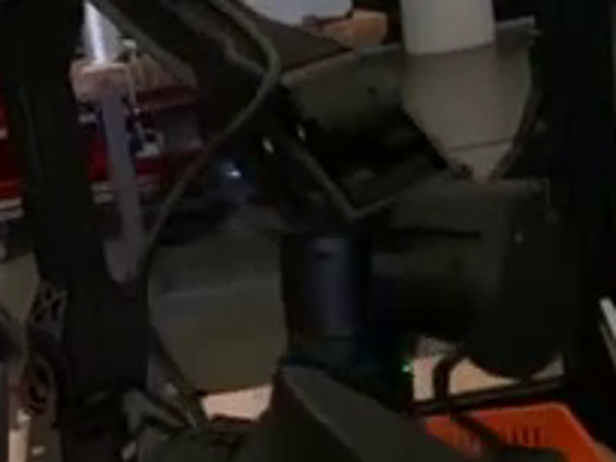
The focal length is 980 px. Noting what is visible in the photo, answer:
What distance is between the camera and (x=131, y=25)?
0.518 m

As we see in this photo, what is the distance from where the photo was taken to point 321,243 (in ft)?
1.517

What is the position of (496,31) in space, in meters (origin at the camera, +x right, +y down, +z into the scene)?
(0.903, -0.998, 5.286)

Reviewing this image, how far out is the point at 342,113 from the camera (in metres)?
0.461

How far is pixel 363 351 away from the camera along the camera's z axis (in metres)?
0.472

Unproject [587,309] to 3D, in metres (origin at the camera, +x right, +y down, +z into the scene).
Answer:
(0.189, 0.056, 0.750)

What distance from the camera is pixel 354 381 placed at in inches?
18.69

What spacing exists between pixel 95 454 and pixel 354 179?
1.152ft

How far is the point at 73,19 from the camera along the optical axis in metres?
0.605

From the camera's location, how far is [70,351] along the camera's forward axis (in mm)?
661

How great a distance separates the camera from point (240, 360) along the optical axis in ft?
8.915

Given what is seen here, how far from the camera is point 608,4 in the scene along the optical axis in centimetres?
69.0

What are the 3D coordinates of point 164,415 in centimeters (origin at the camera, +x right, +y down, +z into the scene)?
(-11.0, 14.1, 74.3)

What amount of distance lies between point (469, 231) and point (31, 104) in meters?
0.313

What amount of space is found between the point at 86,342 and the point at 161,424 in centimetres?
11.4

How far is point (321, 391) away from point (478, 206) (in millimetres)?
334

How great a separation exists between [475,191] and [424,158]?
0.191ft
